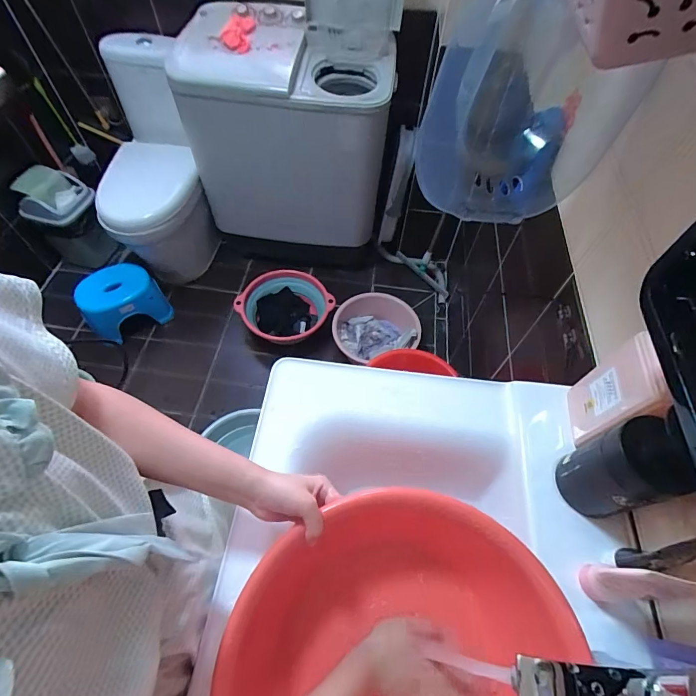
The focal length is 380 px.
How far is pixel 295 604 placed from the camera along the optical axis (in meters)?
0.43

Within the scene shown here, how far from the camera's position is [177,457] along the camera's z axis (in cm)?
40.5

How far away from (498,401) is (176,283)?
5.771 ft

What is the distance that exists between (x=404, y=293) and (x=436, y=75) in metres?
0.91

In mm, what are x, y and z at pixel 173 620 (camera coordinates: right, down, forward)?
(-173, 270, 380)

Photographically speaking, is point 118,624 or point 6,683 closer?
point 6,683

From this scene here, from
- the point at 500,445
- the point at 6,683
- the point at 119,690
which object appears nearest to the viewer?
the point at 6,683

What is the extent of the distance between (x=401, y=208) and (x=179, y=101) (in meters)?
0.96

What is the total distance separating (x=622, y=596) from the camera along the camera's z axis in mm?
413

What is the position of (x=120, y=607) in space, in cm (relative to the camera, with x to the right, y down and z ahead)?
(-17.1, 19.5, 29.0)

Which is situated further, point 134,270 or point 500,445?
point 134,270

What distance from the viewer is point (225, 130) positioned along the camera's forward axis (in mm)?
1415

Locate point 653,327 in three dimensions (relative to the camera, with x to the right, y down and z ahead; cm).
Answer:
(28.7, -1.9, 36.1)

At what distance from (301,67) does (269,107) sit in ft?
0.86

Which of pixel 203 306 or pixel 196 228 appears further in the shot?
pixel 203 306

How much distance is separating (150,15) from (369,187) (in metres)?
1.12

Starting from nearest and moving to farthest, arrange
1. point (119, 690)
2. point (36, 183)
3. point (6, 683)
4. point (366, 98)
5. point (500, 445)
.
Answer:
point (6, 683) < point (119, 690) < point (500, 445) < point (366, 98) < point (36, 183)

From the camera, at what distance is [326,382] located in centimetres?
60.4

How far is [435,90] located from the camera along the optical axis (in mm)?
1280

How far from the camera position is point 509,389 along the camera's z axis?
1.952 feet

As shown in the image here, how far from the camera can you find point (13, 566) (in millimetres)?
196

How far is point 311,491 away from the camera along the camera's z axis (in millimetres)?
417

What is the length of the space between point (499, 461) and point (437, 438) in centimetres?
9.2
